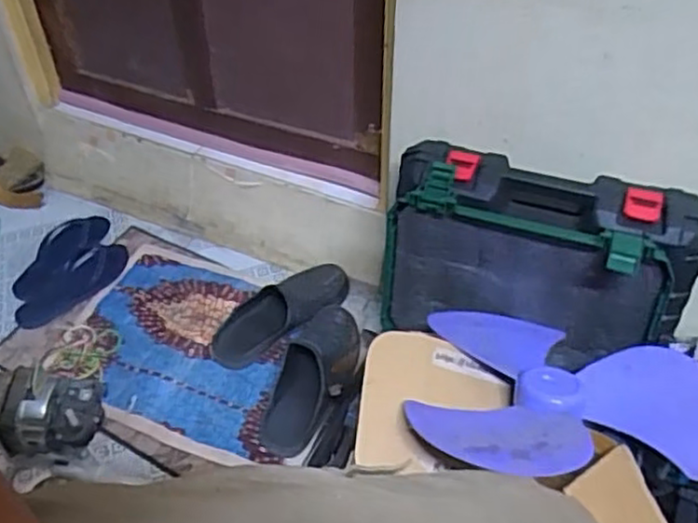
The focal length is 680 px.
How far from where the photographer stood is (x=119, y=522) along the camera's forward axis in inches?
15.36

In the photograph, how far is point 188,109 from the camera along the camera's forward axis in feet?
4.358

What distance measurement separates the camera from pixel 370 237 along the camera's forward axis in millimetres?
1274

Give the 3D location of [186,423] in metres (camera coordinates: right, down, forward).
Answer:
(-0.262, 0.260, 1.115)

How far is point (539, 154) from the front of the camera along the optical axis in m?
0.991

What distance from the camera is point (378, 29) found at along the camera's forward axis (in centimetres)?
100.6

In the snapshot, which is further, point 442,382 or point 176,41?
point 176,41

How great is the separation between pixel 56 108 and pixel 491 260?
0.998 metres

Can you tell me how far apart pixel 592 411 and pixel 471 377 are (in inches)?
5.58

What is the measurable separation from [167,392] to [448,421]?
1.858ft

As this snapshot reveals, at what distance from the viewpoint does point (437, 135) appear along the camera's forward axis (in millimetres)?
1065

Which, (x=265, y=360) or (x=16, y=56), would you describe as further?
(x=16, y=56)

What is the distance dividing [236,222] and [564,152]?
666mm

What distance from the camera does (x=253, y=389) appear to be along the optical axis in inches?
45.58

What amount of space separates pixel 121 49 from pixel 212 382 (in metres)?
0.679

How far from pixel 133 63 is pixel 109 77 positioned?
2.96 inches

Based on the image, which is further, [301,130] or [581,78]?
[301,130]

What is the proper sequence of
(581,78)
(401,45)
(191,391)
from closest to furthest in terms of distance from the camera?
(581,78) < (401,45) < (191,391)

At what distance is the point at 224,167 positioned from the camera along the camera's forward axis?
1.324 metres

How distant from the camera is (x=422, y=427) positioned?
2.441 ft

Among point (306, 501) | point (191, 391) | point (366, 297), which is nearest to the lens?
point (306, 501)

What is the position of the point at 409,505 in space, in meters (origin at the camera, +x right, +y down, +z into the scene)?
(0.036, 0.147, 0.429)

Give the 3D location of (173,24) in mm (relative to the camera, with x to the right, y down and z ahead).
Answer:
(-326, -440, 1229)
